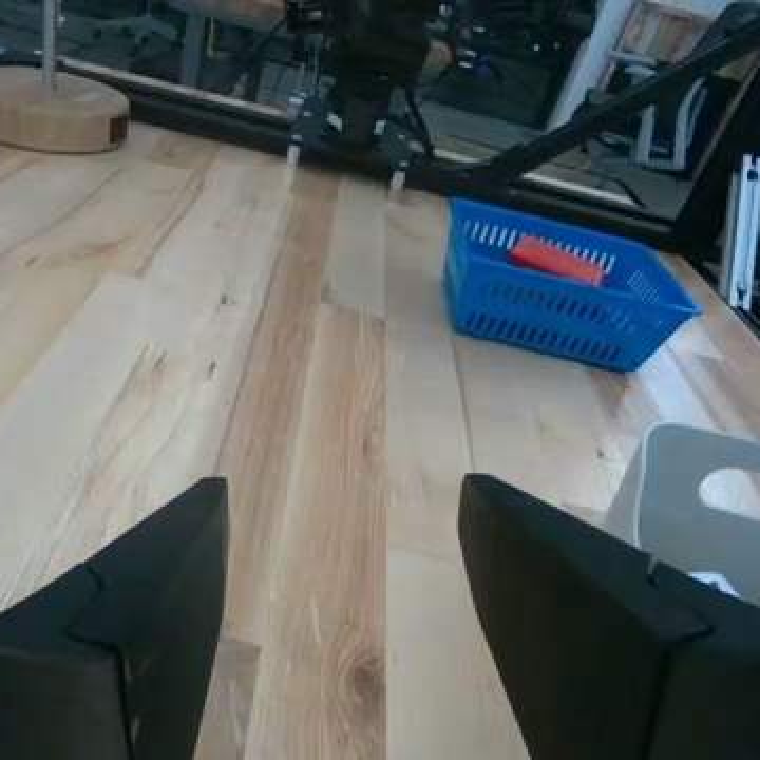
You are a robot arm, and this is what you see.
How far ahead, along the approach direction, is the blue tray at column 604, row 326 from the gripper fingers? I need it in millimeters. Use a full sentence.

The along-axis distance from the fingertips to the blue tray at column 604, row 326 works out to 334 millimeters.

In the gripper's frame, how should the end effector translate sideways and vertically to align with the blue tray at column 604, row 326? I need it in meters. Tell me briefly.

Go 0.192 meters to the right and 0.058 meters down.

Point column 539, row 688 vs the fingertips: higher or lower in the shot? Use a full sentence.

Point column 539, row 688 is lower in the shot.

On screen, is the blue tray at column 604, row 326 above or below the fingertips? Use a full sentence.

In the camera image, the blue tray at column 604, row 326 is above the fingertips.

